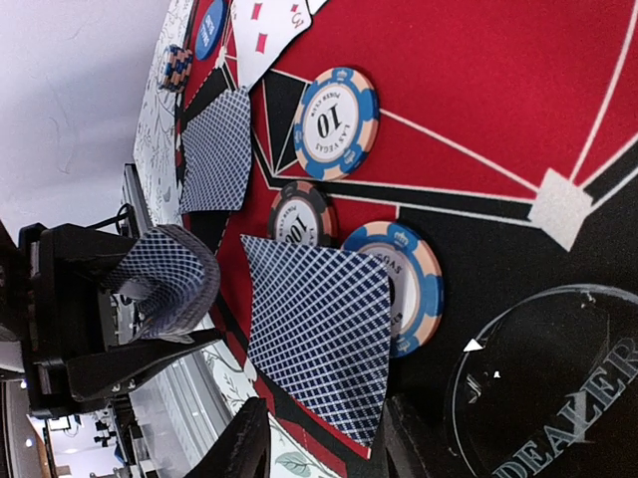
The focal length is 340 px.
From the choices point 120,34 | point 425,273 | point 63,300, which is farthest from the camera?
point 120,34

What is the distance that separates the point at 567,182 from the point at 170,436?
44.7 centimetres

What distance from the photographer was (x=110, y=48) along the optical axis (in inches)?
15.41

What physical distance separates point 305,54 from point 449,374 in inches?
4.94

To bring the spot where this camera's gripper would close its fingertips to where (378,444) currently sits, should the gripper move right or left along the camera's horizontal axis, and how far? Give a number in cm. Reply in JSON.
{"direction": "right", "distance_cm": 1.8}

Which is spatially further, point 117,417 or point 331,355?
point 117,417

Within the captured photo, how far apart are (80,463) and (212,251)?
3.66 m

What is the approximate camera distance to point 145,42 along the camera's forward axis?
1.361ft

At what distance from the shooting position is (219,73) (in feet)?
0.63

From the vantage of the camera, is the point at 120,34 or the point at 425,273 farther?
the point at 120,34

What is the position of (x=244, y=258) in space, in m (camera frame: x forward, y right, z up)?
(0.162, -0.037, -0.011)

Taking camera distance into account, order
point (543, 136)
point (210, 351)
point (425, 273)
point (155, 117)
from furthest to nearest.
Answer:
point (155, 117) > point (210, 351) > point (425, 273) > point (543, 136)

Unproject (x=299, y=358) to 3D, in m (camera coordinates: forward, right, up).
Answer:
(0.120, -0.008, -0.045)

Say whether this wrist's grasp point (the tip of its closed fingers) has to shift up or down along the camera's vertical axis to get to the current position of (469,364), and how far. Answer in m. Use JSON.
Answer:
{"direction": "up", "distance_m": 0.022}

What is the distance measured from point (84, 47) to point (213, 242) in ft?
1.45

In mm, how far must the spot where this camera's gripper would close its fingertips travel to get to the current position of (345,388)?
11

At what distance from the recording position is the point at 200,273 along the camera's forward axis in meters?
0.14

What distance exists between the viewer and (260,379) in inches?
6.08

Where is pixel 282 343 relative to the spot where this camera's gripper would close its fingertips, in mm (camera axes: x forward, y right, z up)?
(35, -16, 11)

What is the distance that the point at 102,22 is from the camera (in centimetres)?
36.0

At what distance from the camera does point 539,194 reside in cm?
6.3

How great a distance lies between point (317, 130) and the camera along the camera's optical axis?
11.6 centimetres

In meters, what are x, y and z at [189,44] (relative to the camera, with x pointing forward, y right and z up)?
(0.249, -0.114, 0.167)

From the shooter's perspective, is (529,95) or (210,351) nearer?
(529,95)

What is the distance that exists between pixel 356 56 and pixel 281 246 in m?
0.07

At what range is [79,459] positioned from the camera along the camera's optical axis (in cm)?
219.3

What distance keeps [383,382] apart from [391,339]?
14 mm
